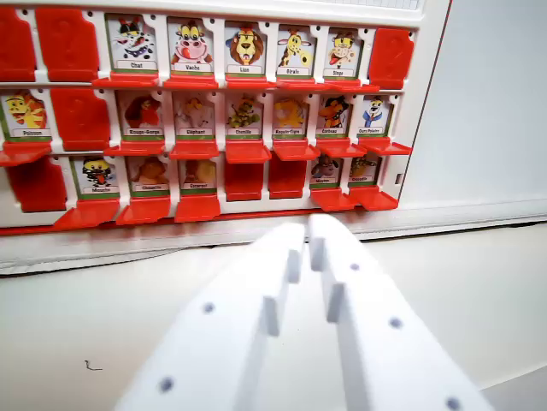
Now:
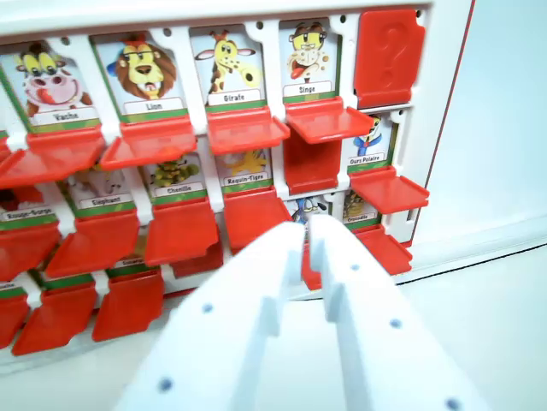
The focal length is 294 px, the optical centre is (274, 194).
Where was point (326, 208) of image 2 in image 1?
[338, 165]
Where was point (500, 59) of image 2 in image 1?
[462, 75]
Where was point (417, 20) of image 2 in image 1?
[409, 37]
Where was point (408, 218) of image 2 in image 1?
[396, 182]
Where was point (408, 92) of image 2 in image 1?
[401, 82]
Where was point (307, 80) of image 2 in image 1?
[338, 66]
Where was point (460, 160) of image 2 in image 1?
[434, 145]
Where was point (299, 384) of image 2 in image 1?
[307, 300]
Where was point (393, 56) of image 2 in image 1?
[393, 58]
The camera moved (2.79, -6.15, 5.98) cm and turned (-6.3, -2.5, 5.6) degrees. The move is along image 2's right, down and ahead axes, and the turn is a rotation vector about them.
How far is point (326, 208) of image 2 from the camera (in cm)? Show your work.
Same point in image 1: (338, 165)
Lens distortion: small
Without the rotation = (338, 165) rotated by (6.3, 2.5, -5.6) degrees = (348, 124)
Parallax in y = 124 − 208 = -84 px
Pixels from centre = 124 − 194 = -70 px
Depth = (focal length × move down − pixels from centre × move ahead) ÷ parallax = (294 × (-6.15) − (-70) × 5.98) ÷ (-84) = (-1808.1 − (-418.6)) ÷ (-84) = -1389.5 ÷ (-84) = 16.5 cm
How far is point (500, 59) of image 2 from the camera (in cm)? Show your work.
Same point in image 1: (462, 75)
Lens distortion: small
Without the rotation = (462, 75) rotated by (6.3, 2.5, -5.6) degrees = (477, 11)
Parallax in y = 11 − 59 = -48 px
Pixels from centre = 11 − 194 = -183 px
Depth = (focal length × move down − pixels from centre × move ahead) ÷ parallax = (294 × (-6.15) − (-183) × 5.98) ÷ (-48) = (-1808.1 − (-1094.34)) ÷ (-48) = -713.76 ÷ (-48) = 14.9 cm
